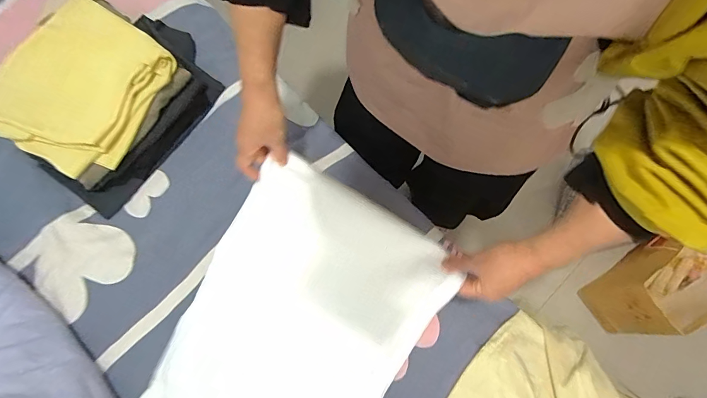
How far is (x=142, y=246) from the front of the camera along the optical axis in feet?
2.316

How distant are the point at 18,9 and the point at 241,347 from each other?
2.761 ft

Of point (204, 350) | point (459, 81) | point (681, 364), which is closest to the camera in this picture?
point (459, 81)

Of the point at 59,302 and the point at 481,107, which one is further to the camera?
the point at 59,302

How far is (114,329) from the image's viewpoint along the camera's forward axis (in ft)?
2.174

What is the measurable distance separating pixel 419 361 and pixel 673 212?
454mm

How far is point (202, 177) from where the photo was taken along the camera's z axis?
2.473 ft

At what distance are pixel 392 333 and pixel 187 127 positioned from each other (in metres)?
0.551

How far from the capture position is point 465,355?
2.169 feet

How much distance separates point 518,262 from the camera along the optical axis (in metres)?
0.423

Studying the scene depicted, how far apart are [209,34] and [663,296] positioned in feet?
4.446

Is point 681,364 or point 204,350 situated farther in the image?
point 681,364

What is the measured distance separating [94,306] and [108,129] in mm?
299

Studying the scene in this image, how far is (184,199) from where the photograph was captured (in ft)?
2.421

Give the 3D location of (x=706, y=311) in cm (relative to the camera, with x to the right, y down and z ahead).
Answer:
(80.0, 25.5, 91.3)

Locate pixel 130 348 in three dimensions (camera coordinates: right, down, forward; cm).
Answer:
(-37.3, 25.0, 65.8)

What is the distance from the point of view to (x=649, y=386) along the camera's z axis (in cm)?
154.6

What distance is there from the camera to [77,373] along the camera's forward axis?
59.1 cm

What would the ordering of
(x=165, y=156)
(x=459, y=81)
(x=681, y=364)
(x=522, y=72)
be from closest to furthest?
1. (x=522, y=72)
2. (x=459, y=81)
3. (x=165, y=156)
4. (x=681, y=364)

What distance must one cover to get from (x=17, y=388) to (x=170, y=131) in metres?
0.455

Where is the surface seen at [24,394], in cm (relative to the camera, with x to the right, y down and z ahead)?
(-45.4, 27.0, 54.0)

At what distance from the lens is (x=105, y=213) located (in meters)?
0.724

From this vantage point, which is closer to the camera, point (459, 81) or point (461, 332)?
point (459, 81)
